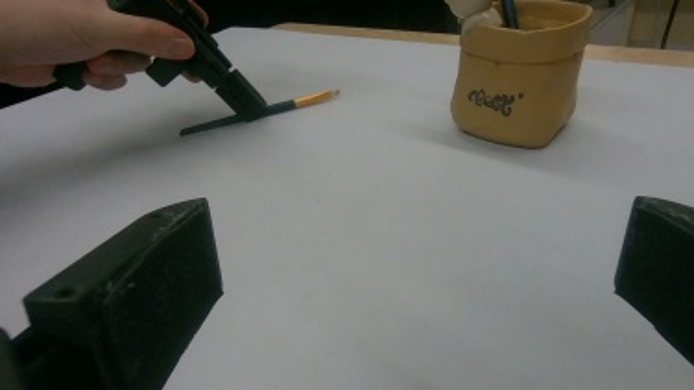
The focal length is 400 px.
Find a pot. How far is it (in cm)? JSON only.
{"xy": [519, 76], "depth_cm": 24.2}
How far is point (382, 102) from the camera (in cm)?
36.2
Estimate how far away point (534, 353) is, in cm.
15.5
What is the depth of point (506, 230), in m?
0.211
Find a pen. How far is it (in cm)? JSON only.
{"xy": [296, 102], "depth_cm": 37.6}
